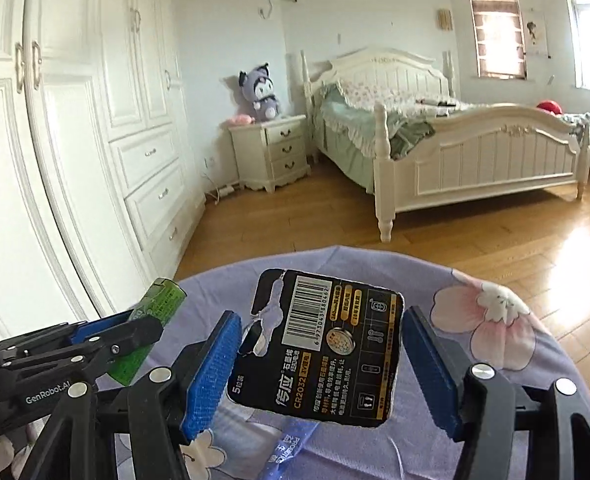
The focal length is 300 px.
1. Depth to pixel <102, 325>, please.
roughly 0.18 meters
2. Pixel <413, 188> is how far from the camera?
roughly 1.46 meters
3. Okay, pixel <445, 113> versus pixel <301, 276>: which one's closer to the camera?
pixel <301, 276>
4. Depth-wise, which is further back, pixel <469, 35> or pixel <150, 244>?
pixel <469, 35>
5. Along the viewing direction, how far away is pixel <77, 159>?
roughly 0.73 meters
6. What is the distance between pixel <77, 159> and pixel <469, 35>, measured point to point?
roughly 4.09 meters
